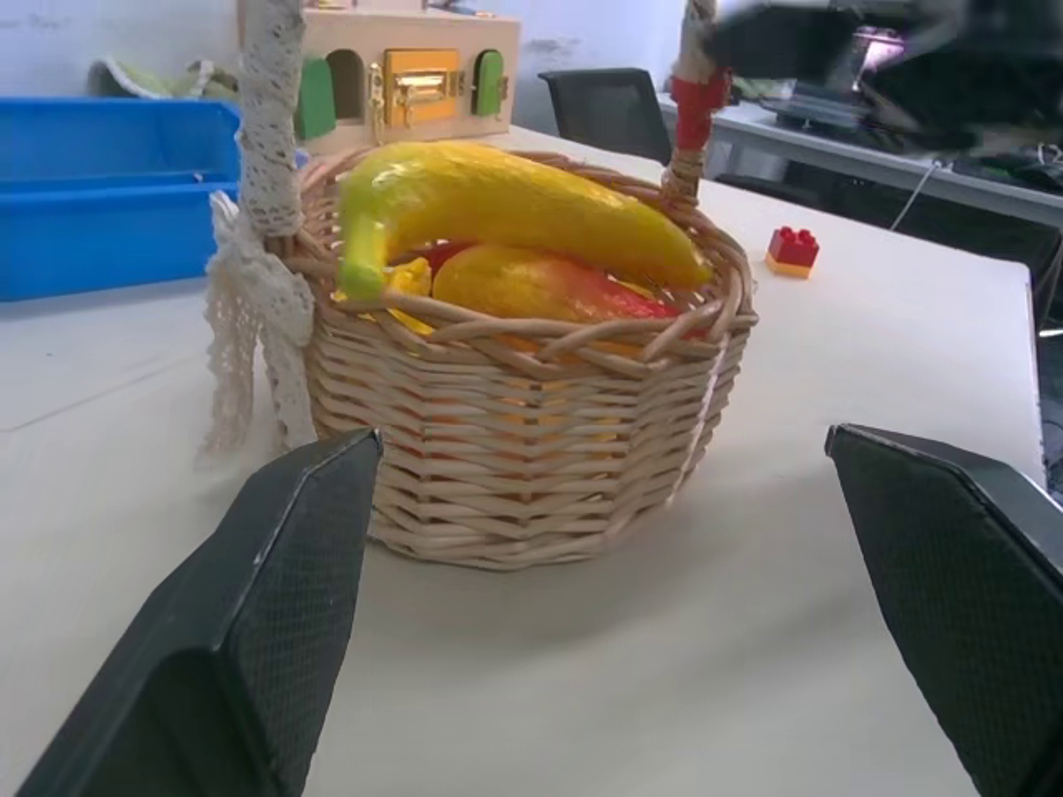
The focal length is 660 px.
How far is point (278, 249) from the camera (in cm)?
19.4
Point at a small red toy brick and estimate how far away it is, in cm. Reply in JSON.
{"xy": [791, 249], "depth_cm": 55.4}
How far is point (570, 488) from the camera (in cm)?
21.3
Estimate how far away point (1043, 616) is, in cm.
6.0
